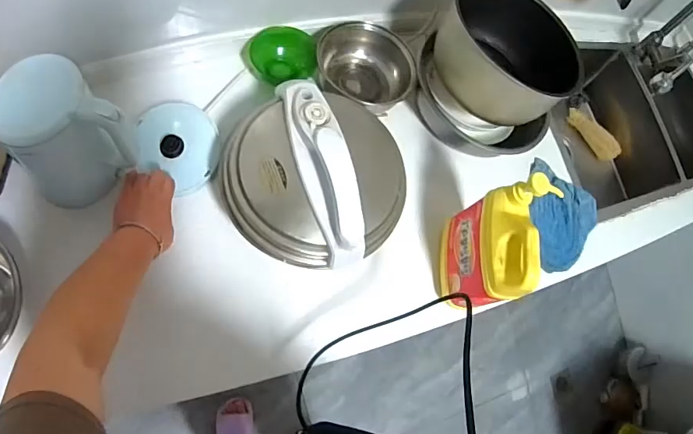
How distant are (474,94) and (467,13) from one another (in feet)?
0.919

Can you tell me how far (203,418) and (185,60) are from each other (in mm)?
1033

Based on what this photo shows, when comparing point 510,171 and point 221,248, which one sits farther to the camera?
point 510,171

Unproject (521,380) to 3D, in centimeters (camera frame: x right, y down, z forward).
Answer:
(63.5, 55.4, 154.3)

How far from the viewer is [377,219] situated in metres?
0.629

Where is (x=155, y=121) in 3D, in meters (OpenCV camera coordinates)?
(-0.296, -0.155, 0.703)

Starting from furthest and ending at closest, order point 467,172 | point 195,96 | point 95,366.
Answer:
point 467,172 → point 195,96 → point 95,366

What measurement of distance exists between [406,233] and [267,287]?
0.242 metres

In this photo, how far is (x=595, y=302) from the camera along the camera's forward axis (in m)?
1.720

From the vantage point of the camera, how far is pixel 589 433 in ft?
5.100

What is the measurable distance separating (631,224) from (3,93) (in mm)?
1123

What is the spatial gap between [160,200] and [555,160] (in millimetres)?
732

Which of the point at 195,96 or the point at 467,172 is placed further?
the point at 467,172

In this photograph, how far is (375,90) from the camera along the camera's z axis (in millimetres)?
843

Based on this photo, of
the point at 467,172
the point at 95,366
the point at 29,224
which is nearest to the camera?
the point at 95,366

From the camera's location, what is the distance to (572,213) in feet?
2.783

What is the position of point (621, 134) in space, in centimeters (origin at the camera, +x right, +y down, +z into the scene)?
(79.8, -24.7, 120.4)

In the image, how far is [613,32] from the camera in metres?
1.081

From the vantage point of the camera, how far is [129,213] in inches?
22.64

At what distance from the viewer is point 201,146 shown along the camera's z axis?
703 millimetres

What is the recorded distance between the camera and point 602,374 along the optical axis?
1.607 m

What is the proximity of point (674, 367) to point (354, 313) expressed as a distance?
158.9 cm

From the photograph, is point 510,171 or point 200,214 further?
point 510,171
